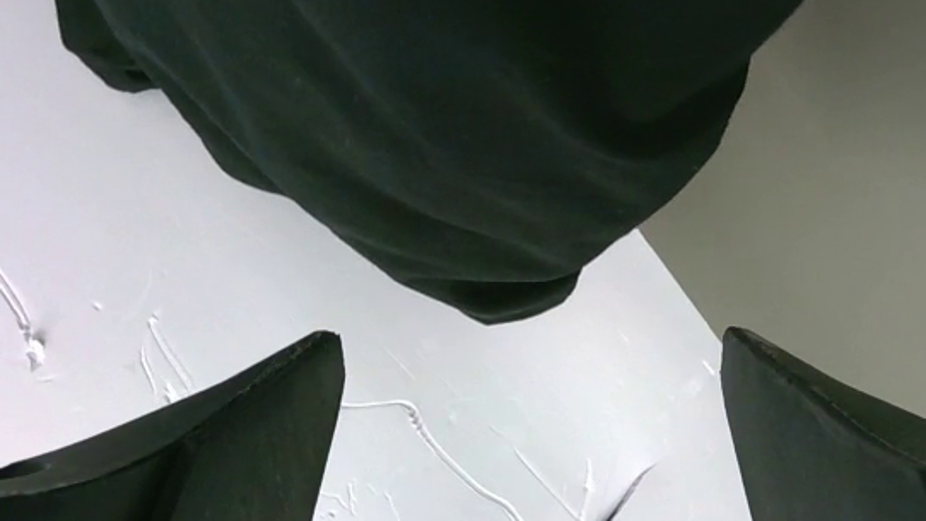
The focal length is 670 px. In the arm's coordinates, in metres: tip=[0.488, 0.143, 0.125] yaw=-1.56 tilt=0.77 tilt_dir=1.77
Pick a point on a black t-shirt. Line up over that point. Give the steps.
Black t-shirt: at (482, 50)
Spot straight below the gripper: (771, 111)
Error right in the image ≈ -0.016 m
Error up in the image ≈ 0.066 m
Image right, in the arm's axes = (cos(yaw), sin(yaw)) = (cos(-1.56), sin(-1.56)) = (0.011, -1.000)
Image up, in the arm's axes = (-sin(yaw), cos(yaw)) = (1.000, 0.011)
Move = error right * image right + error up * image up = -0.016 * (0.011, -1.000) + 0.066 * (1.000, 0.011) = (0.066, 0.017) m
New position = tip + move = (0.488, 0.143) + (0.066, 0.017) = (0.554, 0.160) m
Distance to move = sqrt(0.066^2 + 0.017^2) = 0.068 m
Lined up before moving (within 0.02 m)? 0.068 >= 0.02, so no
